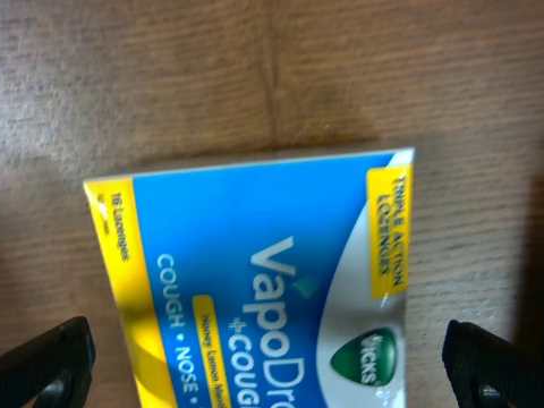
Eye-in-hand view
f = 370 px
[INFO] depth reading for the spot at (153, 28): 10 cm
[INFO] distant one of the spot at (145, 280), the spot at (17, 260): The spot at (17, 260)
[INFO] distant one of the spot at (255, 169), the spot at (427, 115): The spot at (427, 115)
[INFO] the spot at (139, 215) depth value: 9 cm
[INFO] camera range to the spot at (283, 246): 9 cm
